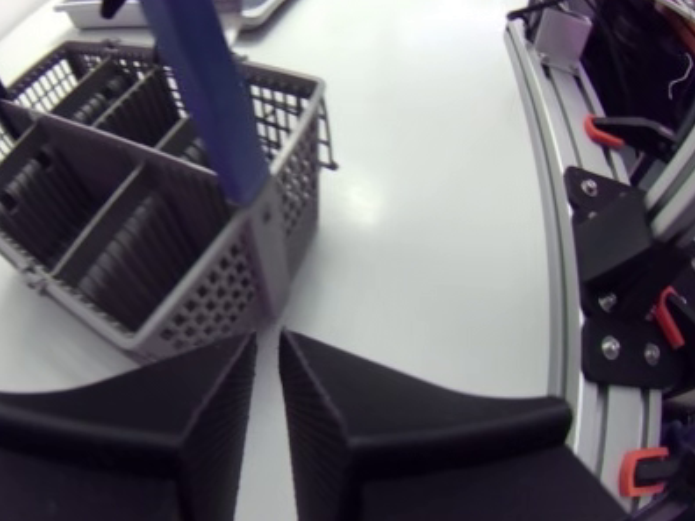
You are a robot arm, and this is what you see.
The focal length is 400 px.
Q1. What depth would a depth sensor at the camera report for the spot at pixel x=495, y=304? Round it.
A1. Approx. 26 cm.

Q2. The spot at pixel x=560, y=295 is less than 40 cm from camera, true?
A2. Yep.

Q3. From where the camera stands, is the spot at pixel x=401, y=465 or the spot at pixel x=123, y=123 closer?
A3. The spot at pixel x=401, y=465.

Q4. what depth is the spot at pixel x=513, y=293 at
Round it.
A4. Approx. 26 cm.

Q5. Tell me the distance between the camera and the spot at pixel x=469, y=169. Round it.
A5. Approx. 31 cm.

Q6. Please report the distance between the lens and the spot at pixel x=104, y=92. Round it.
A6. Approx. 24 cm.

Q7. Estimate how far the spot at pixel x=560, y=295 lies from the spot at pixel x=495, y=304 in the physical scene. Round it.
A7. Approx. 5 cm.

